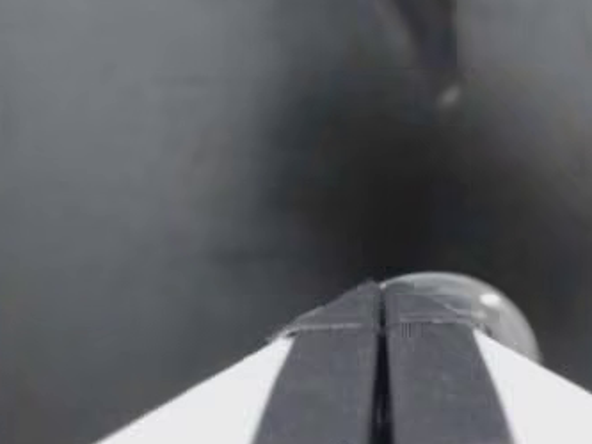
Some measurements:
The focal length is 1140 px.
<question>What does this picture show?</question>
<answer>A gripper with two dark fingers and white sides points at a blurry dark grey surface, with a rounded, shiny, clear or grey object behind the fingertips.</answer>
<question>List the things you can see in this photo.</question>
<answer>gripper fingers, rounded shiny object, dark grey surface, blurry dark shape at the top</answer>
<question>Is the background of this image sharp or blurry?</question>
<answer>The background is very blurry and dim.</answer>
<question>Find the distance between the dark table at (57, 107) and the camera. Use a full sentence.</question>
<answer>The distance from the camera to the dark table at (57, 107) comes out to 325 millimetres.</answer>
